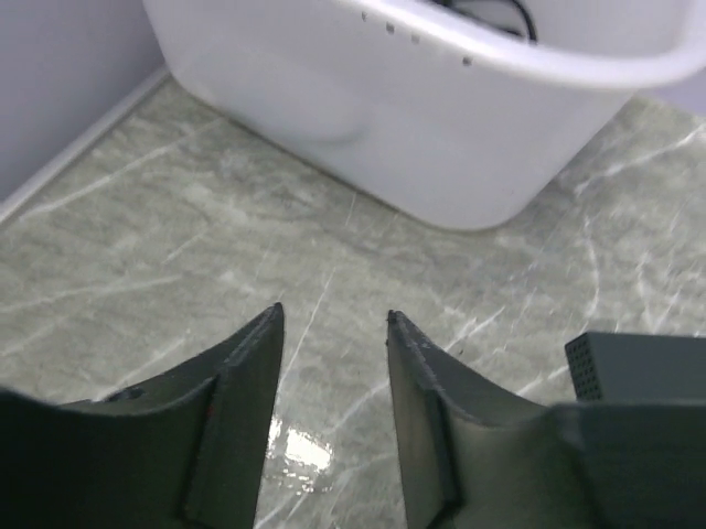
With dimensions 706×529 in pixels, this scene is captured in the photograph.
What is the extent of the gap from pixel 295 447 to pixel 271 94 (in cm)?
20.2

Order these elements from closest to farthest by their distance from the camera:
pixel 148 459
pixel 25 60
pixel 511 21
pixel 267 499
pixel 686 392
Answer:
pixel 148 459, pixel 267 499, pixel 686 392, pixel 25 60, pixel 511 21

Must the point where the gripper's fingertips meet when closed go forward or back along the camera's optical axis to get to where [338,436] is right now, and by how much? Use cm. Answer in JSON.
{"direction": "forward", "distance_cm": 7.2}

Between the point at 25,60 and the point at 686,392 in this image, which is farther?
the point at 25,60

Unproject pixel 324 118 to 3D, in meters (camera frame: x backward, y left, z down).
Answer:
(-0.251, 0.015, -0.087)

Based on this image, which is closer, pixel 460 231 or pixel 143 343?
pixel 143 343

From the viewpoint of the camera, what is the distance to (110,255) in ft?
0.84

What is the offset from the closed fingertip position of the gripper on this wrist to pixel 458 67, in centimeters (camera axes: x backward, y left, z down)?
(-2.1, -4.8, -9.7)

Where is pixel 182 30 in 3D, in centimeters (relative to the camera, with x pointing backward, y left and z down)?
(-25.8, 10.2, -14.3)

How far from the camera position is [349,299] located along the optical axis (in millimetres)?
261

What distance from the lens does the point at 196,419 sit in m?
0.07

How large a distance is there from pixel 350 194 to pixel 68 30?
0.22m

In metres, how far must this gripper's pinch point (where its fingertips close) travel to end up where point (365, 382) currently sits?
0.10

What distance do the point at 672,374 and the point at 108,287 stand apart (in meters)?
0.32

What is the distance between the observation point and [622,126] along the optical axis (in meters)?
0.38

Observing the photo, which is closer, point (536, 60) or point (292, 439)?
point (536, 60)

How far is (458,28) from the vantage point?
0.15 meters

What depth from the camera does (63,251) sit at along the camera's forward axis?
0.25m

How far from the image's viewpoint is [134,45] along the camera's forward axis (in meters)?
0.34

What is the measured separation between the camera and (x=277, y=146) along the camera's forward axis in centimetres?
31.4

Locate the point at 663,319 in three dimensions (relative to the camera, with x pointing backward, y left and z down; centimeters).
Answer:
(-28.2, -20.6, 3.4)

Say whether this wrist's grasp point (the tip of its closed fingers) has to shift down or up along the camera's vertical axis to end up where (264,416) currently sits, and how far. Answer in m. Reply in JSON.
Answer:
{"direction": "down", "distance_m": 0.023}

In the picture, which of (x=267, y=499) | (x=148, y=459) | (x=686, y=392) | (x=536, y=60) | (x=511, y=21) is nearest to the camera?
(x=148, y=459)

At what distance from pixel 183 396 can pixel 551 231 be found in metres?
0.29

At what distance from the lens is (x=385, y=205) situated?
29.9 centimetres

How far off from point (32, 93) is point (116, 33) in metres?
0.08

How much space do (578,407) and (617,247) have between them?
32.4 cm
